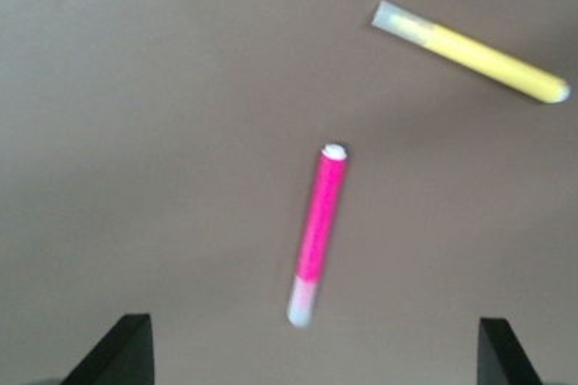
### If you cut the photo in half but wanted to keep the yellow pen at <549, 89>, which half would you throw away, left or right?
Left

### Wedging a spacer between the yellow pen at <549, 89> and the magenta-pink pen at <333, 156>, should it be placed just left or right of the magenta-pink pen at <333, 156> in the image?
Right

